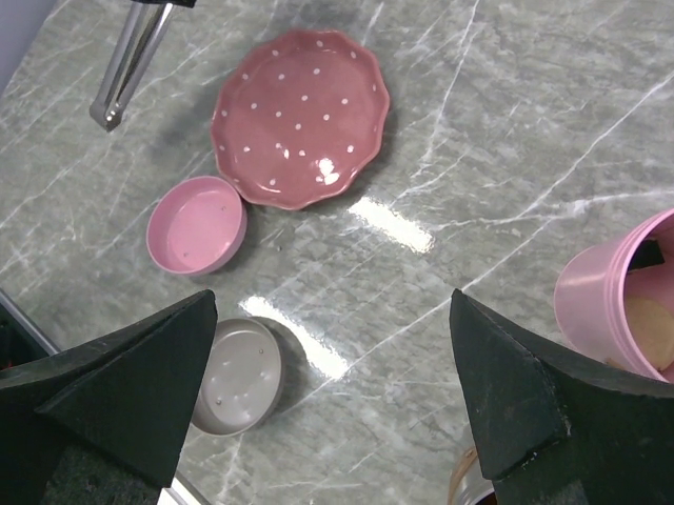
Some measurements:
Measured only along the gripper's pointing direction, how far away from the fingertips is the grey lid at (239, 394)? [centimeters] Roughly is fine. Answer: 8
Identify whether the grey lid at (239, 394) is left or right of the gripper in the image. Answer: left
